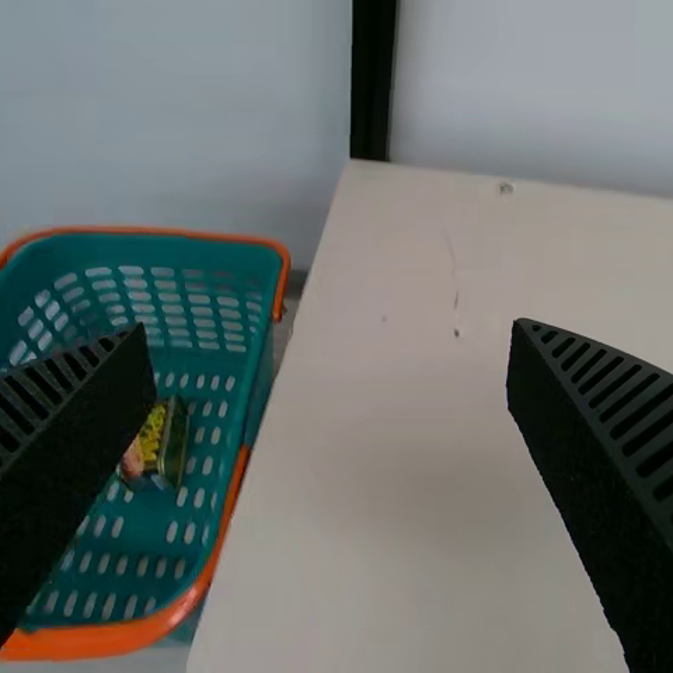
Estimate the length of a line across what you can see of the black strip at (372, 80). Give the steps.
Actual size ~ 3.8 cm
Edge pixels: (352, 80), (391, 80)
Size in the image = 391 - 352 = 39 px
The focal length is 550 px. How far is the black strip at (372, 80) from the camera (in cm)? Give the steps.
Distance = focal length * actual size / size in the image = 550 * 3.8 / 39 = 53.6 cm
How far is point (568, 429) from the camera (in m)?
0.10
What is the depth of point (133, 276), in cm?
60.3
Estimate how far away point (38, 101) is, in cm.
64.0
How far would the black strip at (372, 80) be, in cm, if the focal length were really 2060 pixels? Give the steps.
Distance = focal length * actual size / size in the image = 2060 * 3.8 / 39 = 200.7 cm
